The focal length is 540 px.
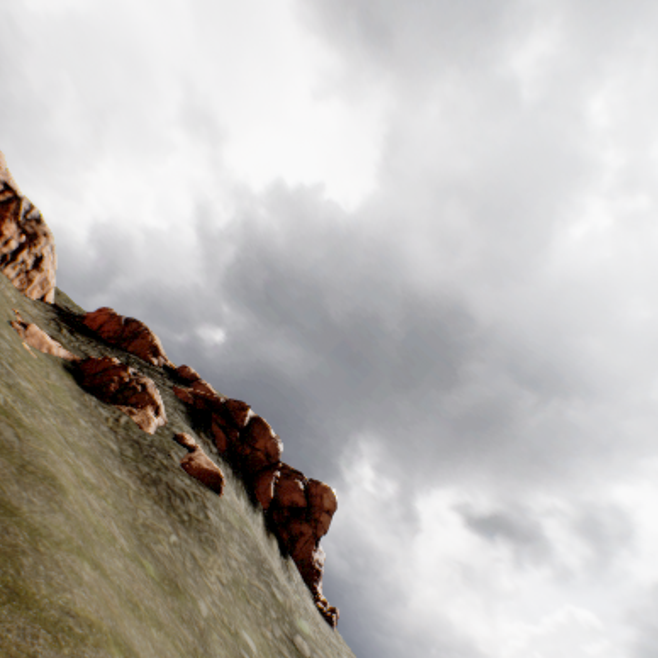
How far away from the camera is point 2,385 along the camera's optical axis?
1843cm

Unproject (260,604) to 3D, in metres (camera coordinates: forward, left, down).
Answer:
(25.07, 3.45, 13.56)

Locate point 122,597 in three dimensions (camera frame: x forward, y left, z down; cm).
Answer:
(1322, 539, 700)

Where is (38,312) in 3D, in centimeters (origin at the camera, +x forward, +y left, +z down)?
(3814, 2063, -91)

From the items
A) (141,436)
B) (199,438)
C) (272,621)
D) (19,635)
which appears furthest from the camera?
(199,438)

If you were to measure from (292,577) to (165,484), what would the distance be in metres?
20.6

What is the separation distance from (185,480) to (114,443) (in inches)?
165

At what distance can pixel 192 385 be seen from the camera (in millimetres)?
44386

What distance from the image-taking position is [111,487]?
822 inches

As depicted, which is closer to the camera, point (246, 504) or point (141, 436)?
point (141, 436)

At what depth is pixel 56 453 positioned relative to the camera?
17.7 metres

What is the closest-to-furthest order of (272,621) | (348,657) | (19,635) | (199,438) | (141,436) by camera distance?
1. (19,635)
2. (272,621)
3. (141,436)
4. (199,438)
5. (348,657)

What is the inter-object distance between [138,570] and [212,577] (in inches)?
273

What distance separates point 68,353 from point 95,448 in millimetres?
11351

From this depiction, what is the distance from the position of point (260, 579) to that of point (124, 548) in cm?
1254

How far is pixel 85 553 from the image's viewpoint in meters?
12.9

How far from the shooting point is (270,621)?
2469 cm

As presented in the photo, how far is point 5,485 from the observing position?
12.5 meters

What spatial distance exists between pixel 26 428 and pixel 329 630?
112 ft

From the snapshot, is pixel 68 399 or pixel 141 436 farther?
pixel 141 436

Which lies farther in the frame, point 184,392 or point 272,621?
point 184,392

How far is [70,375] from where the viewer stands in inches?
1186

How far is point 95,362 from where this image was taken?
3377cm
